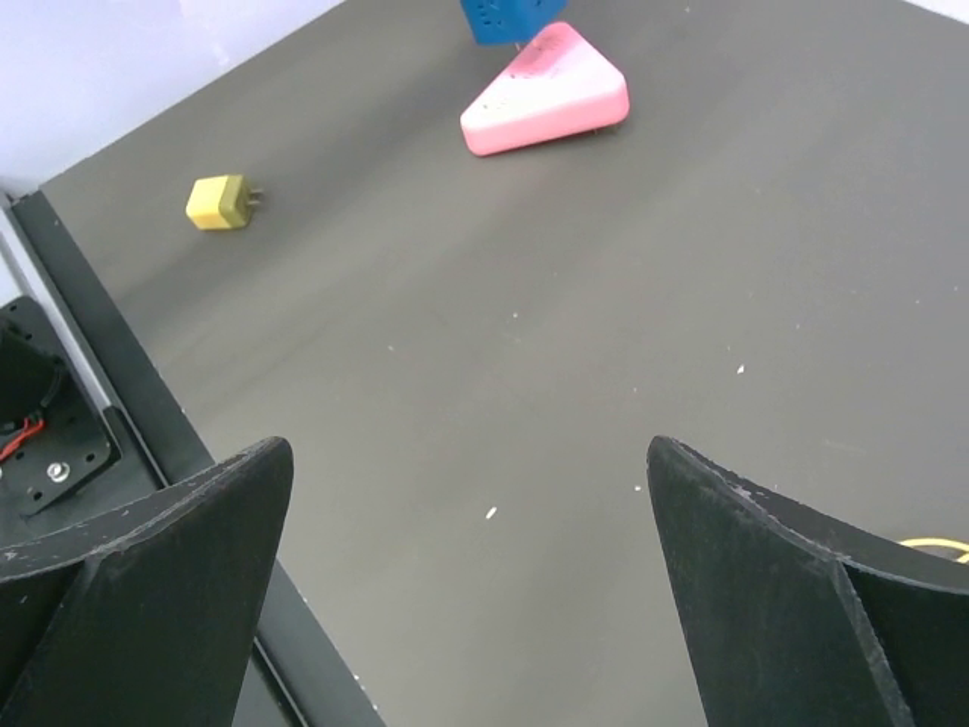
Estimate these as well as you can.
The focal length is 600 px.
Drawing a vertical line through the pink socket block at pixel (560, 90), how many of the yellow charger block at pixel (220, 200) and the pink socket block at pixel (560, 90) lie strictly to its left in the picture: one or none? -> one
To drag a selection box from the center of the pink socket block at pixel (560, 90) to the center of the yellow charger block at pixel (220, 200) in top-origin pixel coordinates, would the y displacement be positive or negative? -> positive
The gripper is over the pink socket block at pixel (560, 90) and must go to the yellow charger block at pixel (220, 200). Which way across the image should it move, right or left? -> left
